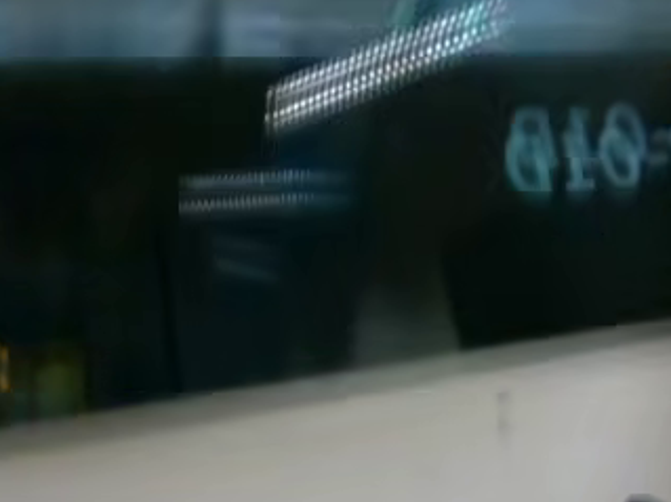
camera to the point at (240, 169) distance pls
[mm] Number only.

794

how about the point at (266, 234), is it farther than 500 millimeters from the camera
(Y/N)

Y

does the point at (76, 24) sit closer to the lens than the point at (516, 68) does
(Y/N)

Y

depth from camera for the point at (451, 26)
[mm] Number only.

958

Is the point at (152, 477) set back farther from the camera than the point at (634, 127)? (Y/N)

N

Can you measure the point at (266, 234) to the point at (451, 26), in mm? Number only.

407

